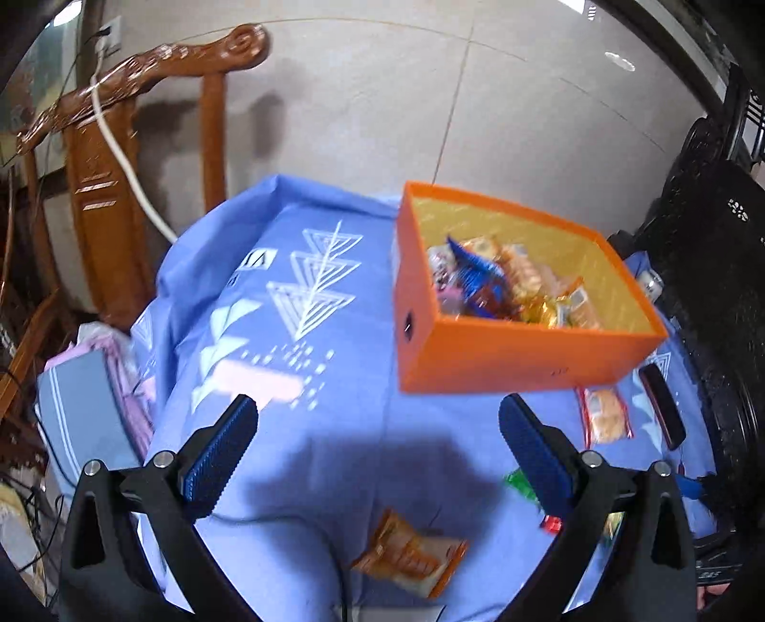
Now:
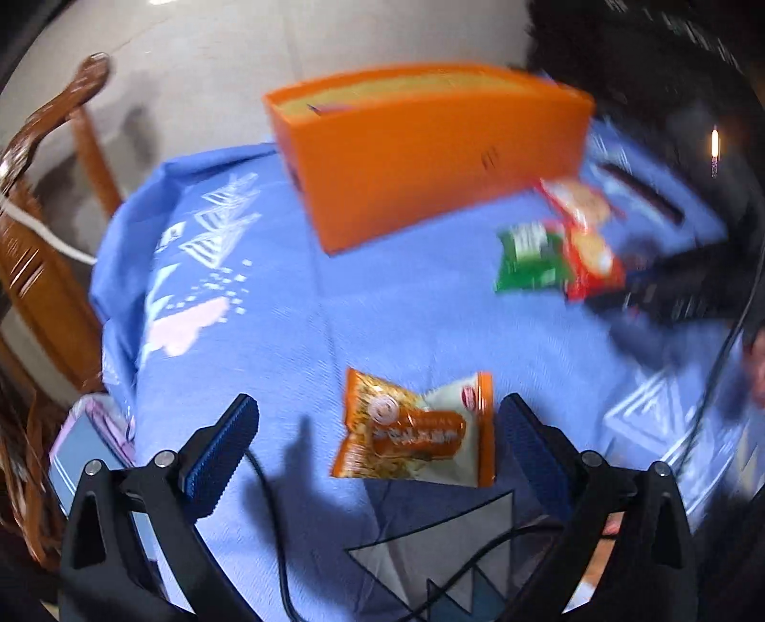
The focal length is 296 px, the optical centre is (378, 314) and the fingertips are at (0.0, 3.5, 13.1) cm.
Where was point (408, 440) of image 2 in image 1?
[402, 562]
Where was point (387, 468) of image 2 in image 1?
[382, 573]
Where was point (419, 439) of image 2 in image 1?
[409, 564]
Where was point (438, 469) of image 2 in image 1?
[410, 583]
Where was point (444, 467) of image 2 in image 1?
[414, 583]
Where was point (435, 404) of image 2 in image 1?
[428, 549]
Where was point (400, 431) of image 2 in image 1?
[400, 556]
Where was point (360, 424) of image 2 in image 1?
[380, 546]
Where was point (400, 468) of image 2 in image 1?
[390, 575]
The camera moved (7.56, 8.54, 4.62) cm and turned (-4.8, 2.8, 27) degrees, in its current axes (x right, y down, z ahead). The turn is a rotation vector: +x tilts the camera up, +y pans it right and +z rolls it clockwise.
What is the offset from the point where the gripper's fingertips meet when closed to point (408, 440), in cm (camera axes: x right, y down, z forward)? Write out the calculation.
In image 1: (402, 562)
Lens distortion: too large to triangulate
Depth ≈ 13.0 cm
Right of the camera ≈ 1.4 cm
Down from the camera ≈ 5.9 cm
Offset = (right, down, depth) - fingertips = (1.4, 5.9, 13.0) - (0.0, 3.5, 13.1) = (1.4, 2.4, -0.1) cm
Is that point where the fingertips would close? no
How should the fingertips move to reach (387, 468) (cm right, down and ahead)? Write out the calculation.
In image 1: (382, 573)
Lens distortion: too large to triangulate
Depth ≈ 12.6 cm
Right of the camera ≈ 0.4 cm
Down from the camera ≈ 7.2 cm
Offset = (right, down, depth) - fingertips = (0.4, 7.2, 12.6) - (0.0, 3.5, 13.1) = (0.4, 3.7, -0.5) cm
Is that point where the fingertips would close? no
